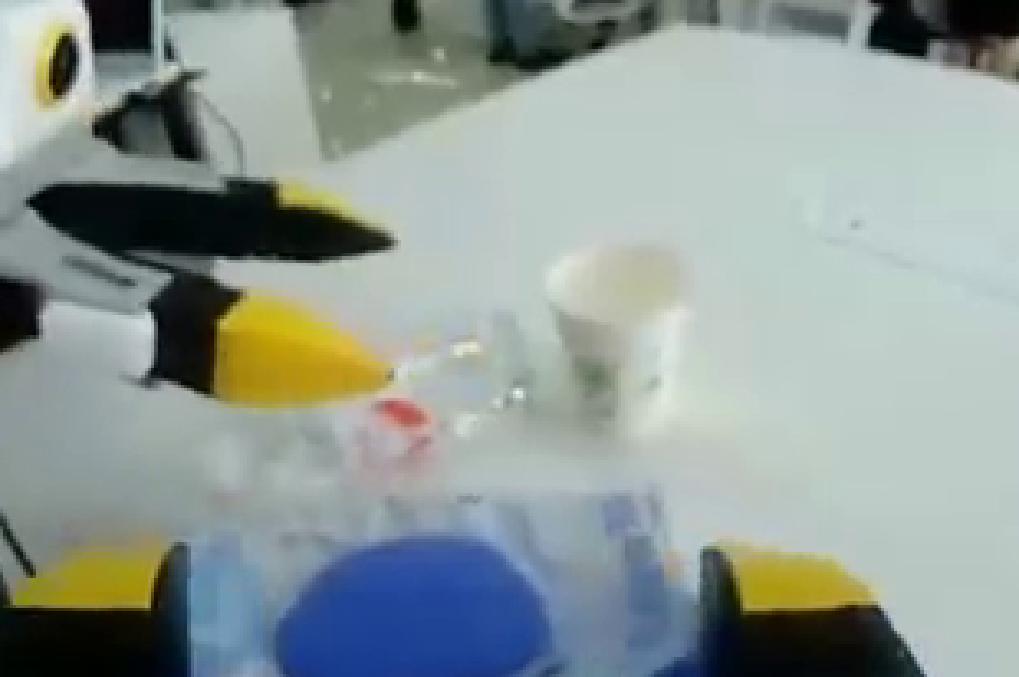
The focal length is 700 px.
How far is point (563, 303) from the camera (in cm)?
33.2
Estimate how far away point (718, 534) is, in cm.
27.4
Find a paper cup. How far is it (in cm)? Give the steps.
Location: (616, 297)
Endpoints: (616, 248), (616, 428)
Size in the image = 428 - 248 = 180 px
Real size ≈ 9.2 cm
Distance = focal length * real size / size in the image = 700 * 9.2 / 180 = 35.8 cm
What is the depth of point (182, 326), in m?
0.179
